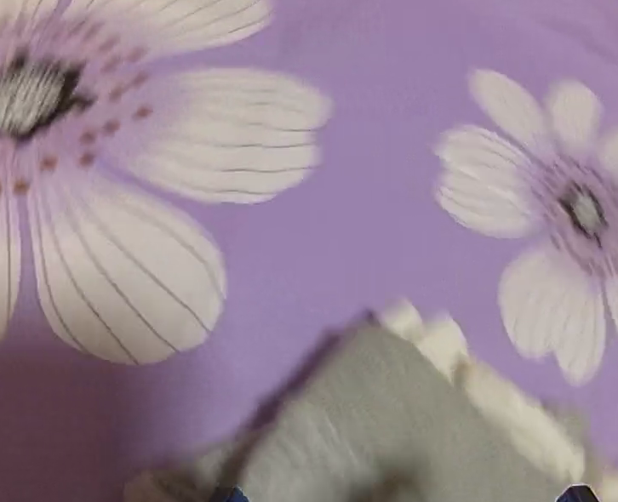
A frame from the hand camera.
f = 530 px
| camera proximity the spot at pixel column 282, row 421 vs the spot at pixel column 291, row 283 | The spot at pixel column 282, row 421. |
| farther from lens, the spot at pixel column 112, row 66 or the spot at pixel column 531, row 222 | The spot at pixel column 531, row 222. |
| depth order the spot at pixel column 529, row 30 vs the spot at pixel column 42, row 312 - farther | The spot at pixel column 529, row 30. |
